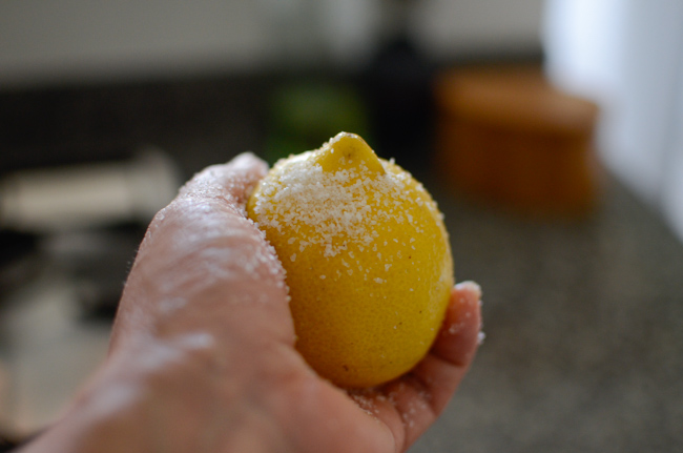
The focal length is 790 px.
Q1. Does the yellow lemon at pixel (356, 259) fall at a range of less than 20 inches from the camera?
A1. Yes.

Q2. the depth at the surface at (581, 377)?
A2. Approximately 14.4 inches.

Q3. Is it more than 21 inches from the camera to the surface at (328, 269)?
A3. No.

Q4. is the surface at (325, 221) more distant from the lens than the surface at (20, 378)
A4. No.

